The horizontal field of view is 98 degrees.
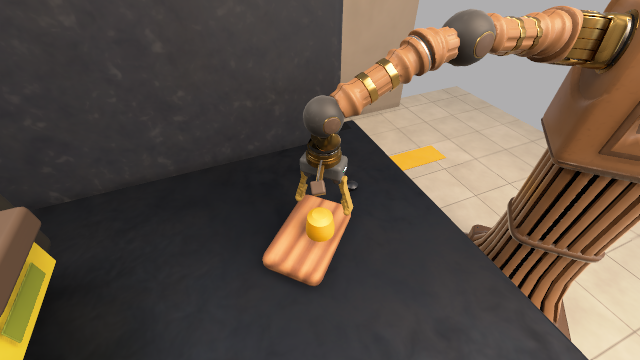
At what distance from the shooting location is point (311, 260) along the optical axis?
62.6 cm

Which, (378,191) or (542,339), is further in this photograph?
(378,191)

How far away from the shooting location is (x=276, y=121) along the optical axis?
3.103ft

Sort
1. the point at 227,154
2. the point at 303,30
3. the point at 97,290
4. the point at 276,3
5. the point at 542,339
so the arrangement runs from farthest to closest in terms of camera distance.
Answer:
the point at 227,154
the point at 303,30
the point at 276,3
the point at 97,290
the point at 542,339

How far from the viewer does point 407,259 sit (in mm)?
682

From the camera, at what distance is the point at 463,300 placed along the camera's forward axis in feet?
1.985

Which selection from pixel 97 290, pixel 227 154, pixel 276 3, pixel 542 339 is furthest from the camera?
pixel 227 154

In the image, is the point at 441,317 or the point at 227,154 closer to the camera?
the point at 441,317

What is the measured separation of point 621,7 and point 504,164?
164.3 cm

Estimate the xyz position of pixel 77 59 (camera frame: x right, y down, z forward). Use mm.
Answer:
(-560, -278, 650)

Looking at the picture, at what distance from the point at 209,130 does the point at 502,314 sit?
0.891 metres

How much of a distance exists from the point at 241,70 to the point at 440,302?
0.776 metres

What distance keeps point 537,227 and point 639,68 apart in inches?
19.68

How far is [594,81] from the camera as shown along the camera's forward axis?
2.125 feet

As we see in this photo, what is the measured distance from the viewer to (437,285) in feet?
2.071

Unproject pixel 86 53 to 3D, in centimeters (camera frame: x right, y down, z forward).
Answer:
(-53.9, -29.2, 64.9)

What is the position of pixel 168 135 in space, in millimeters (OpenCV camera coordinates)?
(-451, -132, 837)

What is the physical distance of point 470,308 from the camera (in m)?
0.592

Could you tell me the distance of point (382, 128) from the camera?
2480mm

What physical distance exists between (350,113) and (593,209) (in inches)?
30.81

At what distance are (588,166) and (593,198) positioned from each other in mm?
149

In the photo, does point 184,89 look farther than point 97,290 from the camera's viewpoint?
Yes

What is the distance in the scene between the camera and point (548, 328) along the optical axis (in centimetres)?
56.1
